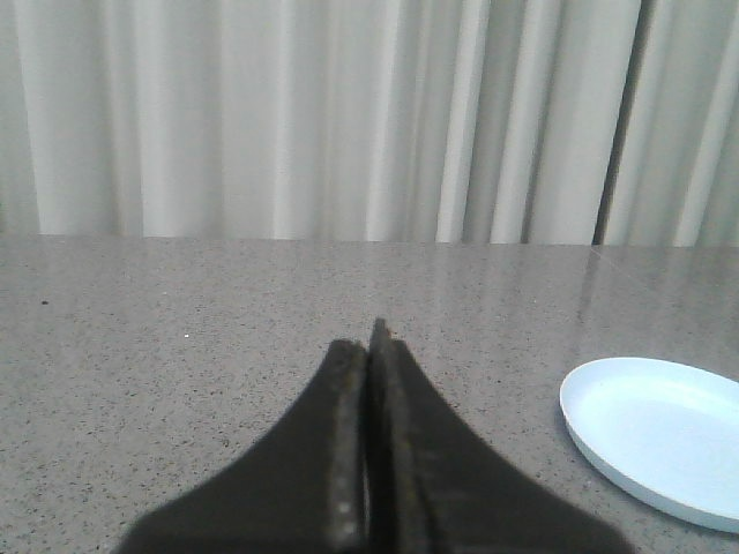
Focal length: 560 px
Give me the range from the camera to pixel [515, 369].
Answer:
50.8 centimeters.
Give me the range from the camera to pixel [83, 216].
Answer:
77.7 centimeters.
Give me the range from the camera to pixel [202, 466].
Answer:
37.5 centimeters.
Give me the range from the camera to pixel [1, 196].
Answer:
76.1 centimeters.
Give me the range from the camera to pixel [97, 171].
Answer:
76.4 centimeters.
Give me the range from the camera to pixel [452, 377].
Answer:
49.0 centimeters.
